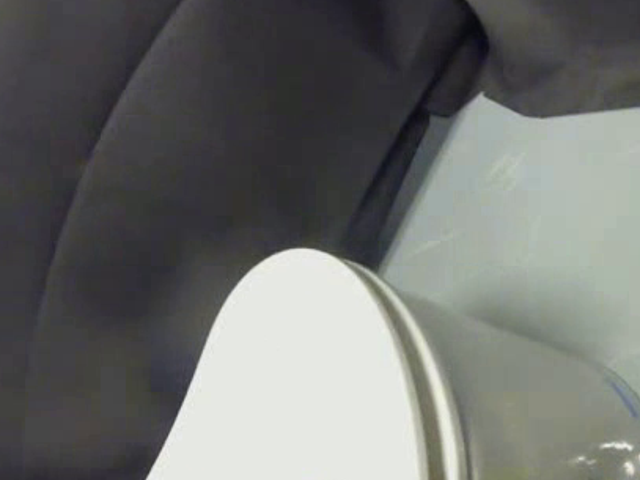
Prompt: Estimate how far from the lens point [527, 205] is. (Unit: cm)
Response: Point [527, 205] appears at a camera distance of 79.4 cm.

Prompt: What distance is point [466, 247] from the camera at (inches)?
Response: Seen from the camera, point [466, 247] lies at a depth of 34.5 in.

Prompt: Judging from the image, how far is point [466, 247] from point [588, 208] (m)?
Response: Point [588, 208] lies at a distance from point [466, 247] of about 0.248 m.

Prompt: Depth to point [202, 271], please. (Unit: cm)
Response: From the viewpoint of this photo, point [202, 271] is 87.2 cm away.

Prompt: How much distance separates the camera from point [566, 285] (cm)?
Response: Along the camera's viewing axis, point [566, 285] is 66.9 cm out.

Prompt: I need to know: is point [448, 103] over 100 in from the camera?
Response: No

